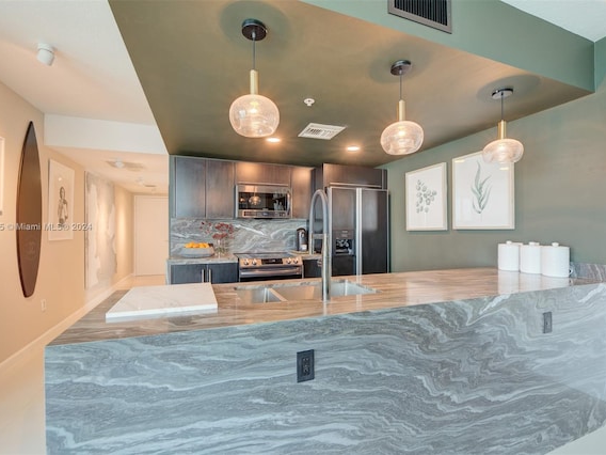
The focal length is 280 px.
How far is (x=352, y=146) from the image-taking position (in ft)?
10.5

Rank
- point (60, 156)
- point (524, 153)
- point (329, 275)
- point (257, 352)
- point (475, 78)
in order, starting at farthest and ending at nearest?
point (60, 156), point (524, 153), point (475, 78), point (329, 275), point (257, 352)

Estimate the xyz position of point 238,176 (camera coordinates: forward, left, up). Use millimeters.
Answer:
(3779, 868, 679)

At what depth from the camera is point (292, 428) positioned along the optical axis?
1.13 meters

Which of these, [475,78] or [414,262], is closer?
[475,78]

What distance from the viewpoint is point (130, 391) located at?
3.04 feet

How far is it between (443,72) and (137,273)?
8.02 meters

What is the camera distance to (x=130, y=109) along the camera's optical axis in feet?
9.90

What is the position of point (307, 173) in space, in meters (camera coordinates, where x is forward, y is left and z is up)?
(4.15, -0.06, 0.79)

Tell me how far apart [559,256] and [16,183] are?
15.1 ft

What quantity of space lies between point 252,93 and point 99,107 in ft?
8.48

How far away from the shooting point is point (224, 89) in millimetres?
1867

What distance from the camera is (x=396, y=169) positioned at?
13.0 ft

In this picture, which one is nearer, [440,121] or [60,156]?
[440,121]

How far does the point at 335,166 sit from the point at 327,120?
146 centimetres

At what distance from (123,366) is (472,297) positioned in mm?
1537

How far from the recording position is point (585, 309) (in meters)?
1.79

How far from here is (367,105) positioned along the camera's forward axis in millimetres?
2135

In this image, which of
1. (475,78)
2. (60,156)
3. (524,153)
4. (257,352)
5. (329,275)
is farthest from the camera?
(60,156)

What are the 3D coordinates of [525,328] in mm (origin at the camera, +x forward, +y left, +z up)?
(1605, -1231, -558)

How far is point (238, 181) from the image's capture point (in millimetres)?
3777

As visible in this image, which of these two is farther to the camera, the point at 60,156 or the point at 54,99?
the point at 60,156

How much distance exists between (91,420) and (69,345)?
0.83ft
